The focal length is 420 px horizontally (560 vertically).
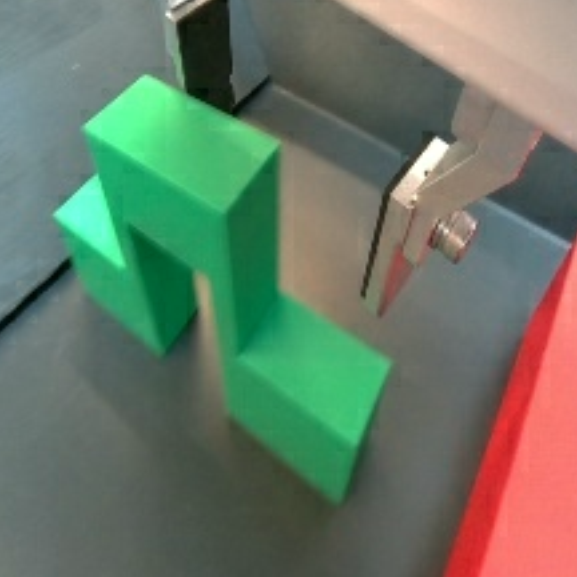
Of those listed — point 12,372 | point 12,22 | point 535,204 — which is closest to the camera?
point 12,372

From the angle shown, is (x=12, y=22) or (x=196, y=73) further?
(x=12, y=22)

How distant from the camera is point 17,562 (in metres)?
0.16

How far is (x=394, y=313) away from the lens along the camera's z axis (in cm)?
22.5

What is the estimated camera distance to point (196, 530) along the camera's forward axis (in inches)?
6.66

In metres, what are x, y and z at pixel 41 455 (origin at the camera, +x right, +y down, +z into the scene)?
(-0.111, 0.056, 0.181)

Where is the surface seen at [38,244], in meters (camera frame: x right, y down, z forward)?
(-0.138, -0.018, 0.221)

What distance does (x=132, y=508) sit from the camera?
0.564 feet

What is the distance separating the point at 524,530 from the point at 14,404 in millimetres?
211

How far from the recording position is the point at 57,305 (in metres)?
0.22

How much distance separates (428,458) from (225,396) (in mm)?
94

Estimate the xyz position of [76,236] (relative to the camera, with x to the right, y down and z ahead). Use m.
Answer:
(-0.100, -0.018, 0.190)

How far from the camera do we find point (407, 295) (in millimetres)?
232

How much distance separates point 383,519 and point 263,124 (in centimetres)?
21.7

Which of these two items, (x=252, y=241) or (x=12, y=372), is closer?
(x=252, y=241)

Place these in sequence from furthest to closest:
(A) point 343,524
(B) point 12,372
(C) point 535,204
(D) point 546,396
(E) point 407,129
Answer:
(E) point 407,129, (C) point 535,204, (B) point 12,372, (A) point 343,524, (D) point 546,396

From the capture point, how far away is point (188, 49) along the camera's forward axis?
147mm

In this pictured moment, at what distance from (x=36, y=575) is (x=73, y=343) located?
0.272ft

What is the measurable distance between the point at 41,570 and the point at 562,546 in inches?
7.11

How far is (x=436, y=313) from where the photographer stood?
0.743 feet

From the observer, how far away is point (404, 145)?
11.43 inches

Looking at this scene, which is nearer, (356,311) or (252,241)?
(252,241)

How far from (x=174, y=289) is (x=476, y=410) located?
149 millimetres
